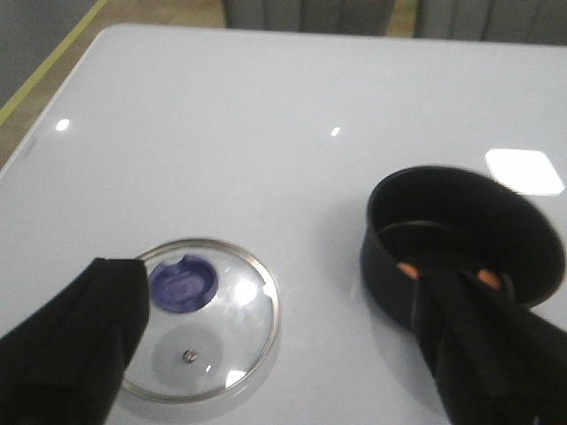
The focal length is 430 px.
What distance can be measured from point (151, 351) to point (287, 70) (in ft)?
1.656

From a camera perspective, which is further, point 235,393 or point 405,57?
point 405,57

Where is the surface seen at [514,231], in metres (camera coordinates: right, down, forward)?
(0.223, 0.037, 0.424)

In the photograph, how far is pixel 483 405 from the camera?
0.243ft

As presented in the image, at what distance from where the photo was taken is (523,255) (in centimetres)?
41.8

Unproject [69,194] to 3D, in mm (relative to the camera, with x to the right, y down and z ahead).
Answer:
(-251, 2, 511)

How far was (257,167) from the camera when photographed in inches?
22.00

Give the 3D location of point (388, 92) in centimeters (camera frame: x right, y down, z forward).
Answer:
(16.7, -16.1, 69.7)

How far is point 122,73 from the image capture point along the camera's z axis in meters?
0.693

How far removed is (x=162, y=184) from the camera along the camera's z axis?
53.0 cm

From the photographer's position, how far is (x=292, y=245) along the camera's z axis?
0.474 m

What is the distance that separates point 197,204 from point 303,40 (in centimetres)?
45.0

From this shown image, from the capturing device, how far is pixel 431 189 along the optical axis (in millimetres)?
457

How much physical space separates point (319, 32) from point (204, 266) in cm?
107.3

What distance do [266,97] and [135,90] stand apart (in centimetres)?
19.9

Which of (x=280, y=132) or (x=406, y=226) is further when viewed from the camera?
(x=280, y=132)

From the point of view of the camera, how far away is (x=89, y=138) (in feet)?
1.908

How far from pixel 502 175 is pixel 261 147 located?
1.037 ft

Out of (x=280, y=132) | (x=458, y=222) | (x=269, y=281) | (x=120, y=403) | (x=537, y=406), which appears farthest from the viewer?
(x=280, y=132)

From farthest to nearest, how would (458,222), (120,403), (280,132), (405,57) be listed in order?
(405,57) → (280,132) → (458,222) → (120,403)

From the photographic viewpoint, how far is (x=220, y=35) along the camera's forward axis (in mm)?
809

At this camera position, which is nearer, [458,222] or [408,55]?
[458,222]

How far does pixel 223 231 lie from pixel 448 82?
47.5cm
